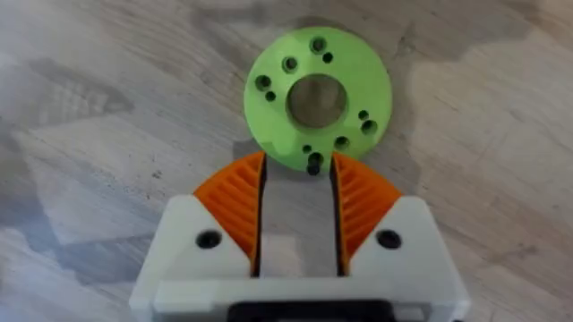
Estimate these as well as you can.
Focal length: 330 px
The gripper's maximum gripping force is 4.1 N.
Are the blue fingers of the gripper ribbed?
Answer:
They are ribbed, but orange, not blue.
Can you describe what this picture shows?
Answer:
A gripper with two orange ribbed fingers is positioned at the edge of a lime-green disc with holes, lying on a pale wood-look surface.
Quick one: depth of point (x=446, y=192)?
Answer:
Approx. 23.2cm.
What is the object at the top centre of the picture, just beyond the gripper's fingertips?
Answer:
A lime-green disc with holes
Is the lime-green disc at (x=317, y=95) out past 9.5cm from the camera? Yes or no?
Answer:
Yes.
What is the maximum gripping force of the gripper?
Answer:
The gripper's maximum gripping force is 4.1 N.
